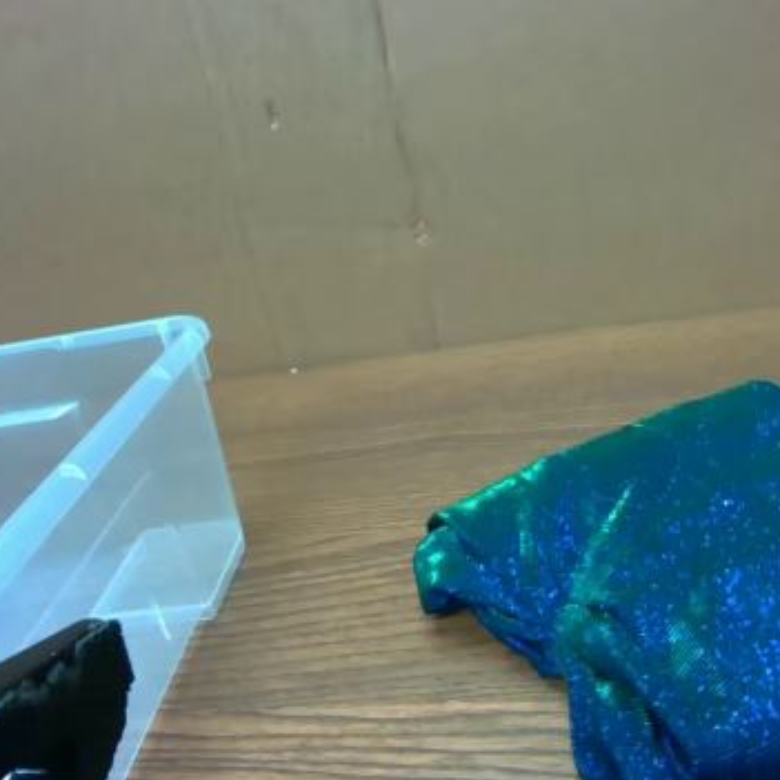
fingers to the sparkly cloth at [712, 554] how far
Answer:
approx. 221 millimetres
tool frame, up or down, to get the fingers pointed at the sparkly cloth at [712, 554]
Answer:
down
